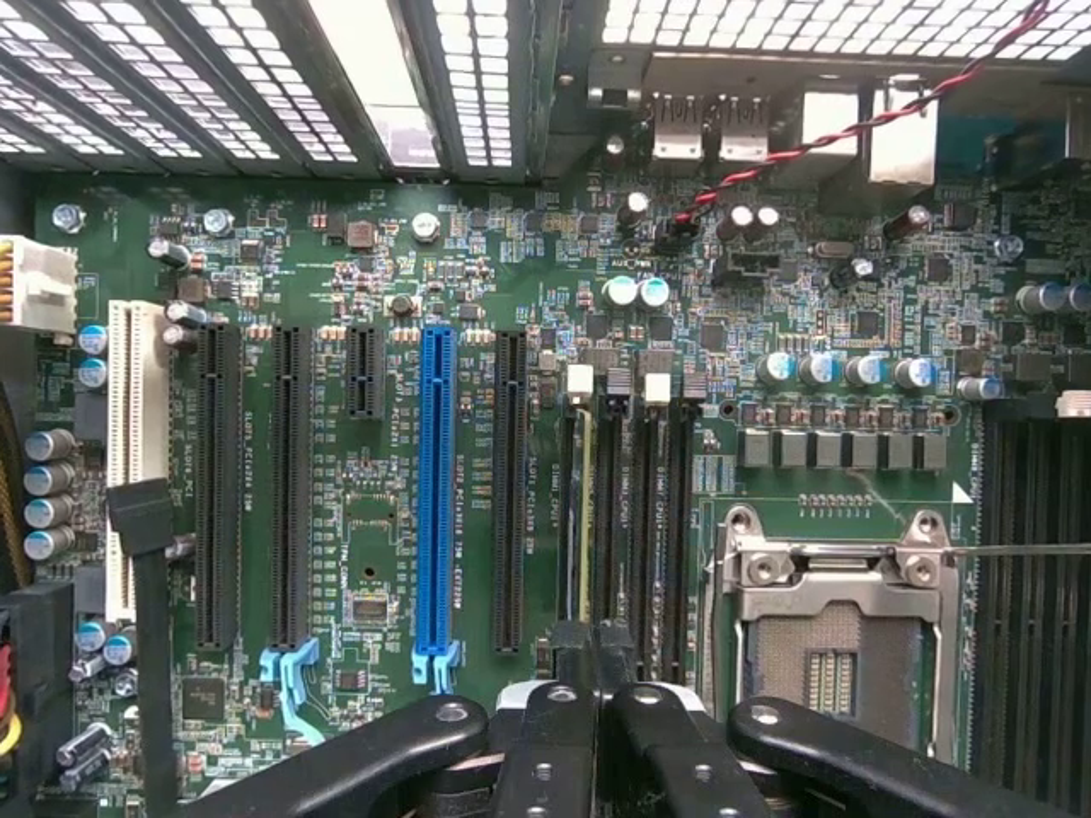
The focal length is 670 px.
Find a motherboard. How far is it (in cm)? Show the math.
Position in the image: (449, 421)
Edges: (49, 496), (981, 481)
Apparent size = sqrt((981 - 49)^2 + (496 - 481)^2) = 932 px
Real size: about 27.0 cm
Distance from the camera = focal length * real size / apparent size = 670 * 27.0 / 932 = 19.4 cm
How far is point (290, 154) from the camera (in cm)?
17.3
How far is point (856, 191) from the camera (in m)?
0.176
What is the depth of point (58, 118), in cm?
15.3
